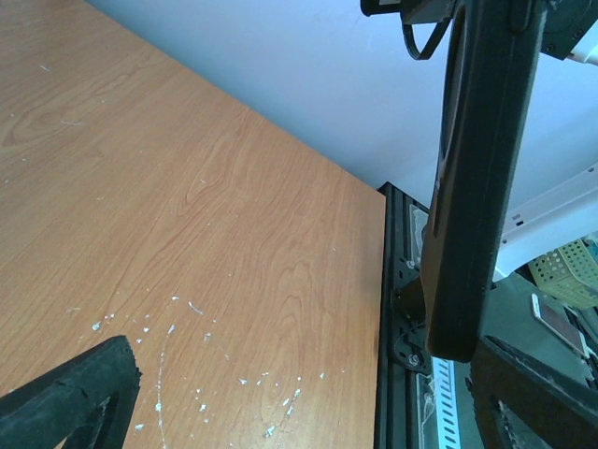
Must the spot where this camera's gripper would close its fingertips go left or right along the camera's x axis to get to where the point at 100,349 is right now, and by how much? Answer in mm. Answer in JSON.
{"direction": "left", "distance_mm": 46}

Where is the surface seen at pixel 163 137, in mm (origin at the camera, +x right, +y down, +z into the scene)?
(-191, -126, 523)

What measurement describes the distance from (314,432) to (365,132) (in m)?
0.542

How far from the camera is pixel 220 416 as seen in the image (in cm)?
34.1

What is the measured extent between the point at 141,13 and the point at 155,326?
1.929ft

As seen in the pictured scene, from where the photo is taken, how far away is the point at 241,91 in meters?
0.715

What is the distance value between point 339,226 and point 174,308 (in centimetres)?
31.5

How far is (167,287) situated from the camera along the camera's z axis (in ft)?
1.286

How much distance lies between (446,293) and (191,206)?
0.420m

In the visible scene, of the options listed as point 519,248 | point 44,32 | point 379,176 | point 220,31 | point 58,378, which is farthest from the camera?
point 379,176

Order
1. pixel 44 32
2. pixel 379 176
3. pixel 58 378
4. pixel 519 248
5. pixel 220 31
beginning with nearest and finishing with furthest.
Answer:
pixel 58 378 < pixel 519 248 < pixel 44 32 < pixel 220 31 < pixel 379 176

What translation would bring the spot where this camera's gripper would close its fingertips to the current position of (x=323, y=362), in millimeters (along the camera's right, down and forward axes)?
(32, 128, 341)

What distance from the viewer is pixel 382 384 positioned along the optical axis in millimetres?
457

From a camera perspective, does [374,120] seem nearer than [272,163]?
No

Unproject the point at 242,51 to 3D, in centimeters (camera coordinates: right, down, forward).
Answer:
(-9.8, -31.9, 66.8)

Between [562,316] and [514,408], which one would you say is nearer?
[514,408]

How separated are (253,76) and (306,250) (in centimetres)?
36.8

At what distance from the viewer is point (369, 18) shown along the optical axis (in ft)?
1.954

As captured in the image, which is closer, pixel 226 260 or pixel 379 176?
pixel 226 260

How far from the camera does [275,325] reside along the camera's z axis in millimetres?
432

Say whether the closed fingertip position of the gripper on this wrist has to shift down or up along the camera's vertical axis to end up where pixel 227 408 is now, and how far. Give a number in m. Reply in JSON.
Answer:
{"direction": "down", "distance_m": 0.140}

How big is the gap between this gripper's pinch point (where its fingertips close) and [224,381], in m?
0.302

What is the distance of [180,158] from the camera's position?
1.696 ft

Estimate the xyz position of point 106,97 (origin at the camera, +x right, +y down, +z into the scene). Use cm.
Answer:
(-26.8, -18.1, 51.4)

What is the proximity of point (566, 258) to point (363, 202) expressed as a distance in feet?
1.698

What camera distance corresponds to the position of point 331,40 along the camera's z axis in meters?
0.630

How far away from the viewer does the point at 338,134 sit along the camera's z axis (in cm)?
73.7
